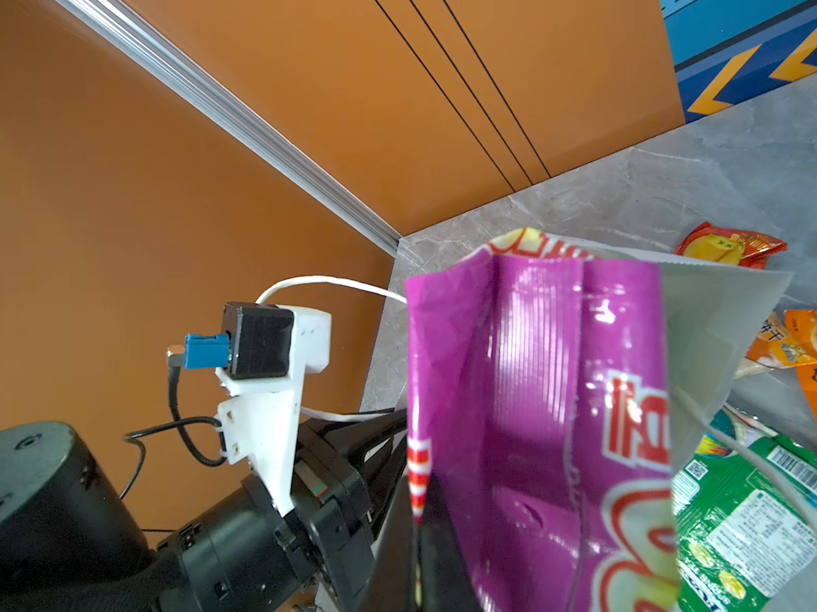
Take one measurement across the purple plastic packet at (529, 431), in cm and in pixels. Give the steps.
Physical size ≈ 5.6 cm
Endpoints: (409, 436), (667, 426)
Size in pixels = √((667 − 409)² + (436 − 426)²) = 258 px
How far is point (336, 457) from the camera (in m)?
0.176
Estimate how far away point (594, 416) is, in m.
0.080
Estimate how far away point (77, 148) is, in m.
0.488
